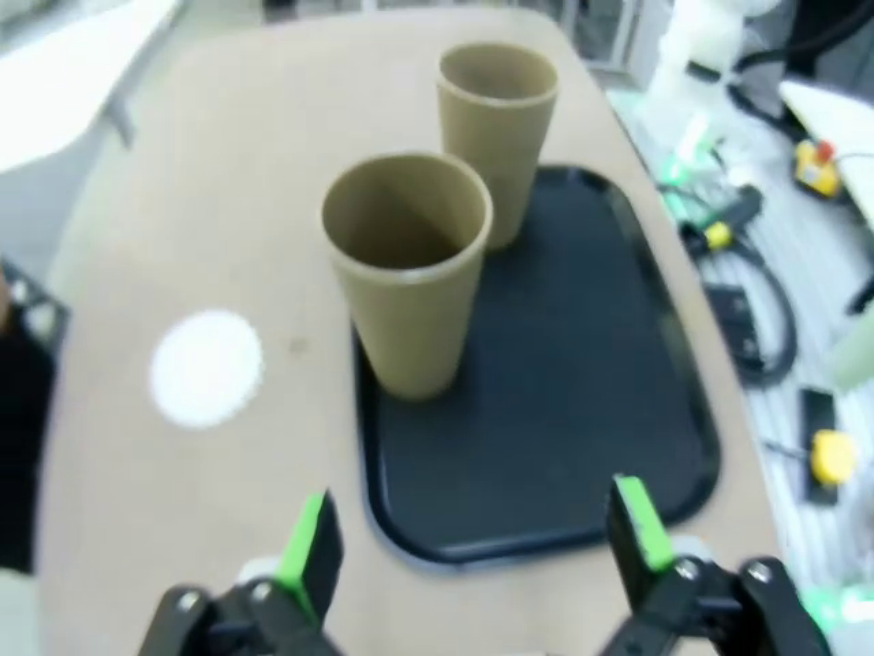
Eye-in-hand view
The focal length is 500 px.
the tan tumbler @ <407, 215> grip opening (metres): 0.068
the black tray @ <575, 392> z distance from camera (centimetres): 36.4
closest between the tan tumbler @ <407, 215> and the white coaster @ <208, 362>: tan tumbler
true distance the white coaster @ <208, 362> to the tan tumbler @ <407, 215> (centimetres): 21.1
